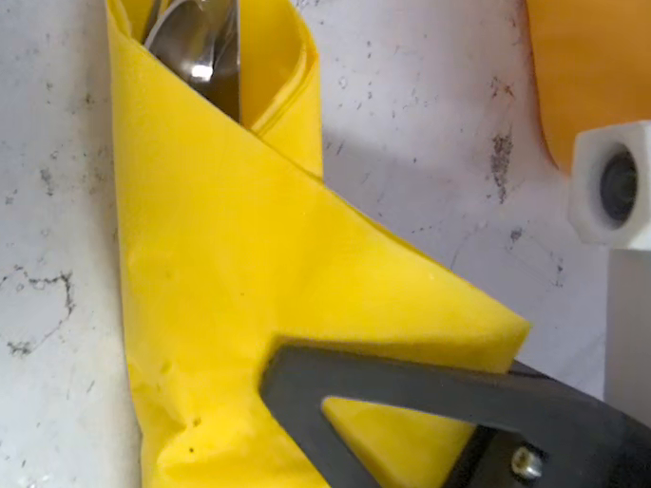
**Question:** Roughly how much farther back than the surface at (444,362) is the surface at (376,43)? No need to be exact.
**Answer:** about 5 centimeters

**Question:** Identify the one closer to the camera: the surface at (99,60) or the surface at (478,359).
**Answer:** the surface at (99,60)

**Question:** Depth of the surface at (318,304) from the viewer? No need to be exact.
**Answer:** about 17 centimeters

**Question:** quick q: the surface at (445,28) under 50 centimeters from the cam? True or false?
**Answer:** true

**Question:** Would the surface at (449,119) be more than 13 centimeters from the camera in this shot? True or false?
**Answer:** true

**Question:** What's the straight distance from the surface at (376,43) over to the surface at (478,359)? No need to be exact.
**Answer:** about 11 centimeters

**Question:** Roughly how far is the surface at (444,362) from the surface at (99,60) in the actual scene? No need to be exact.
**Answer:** about 12 centimeters

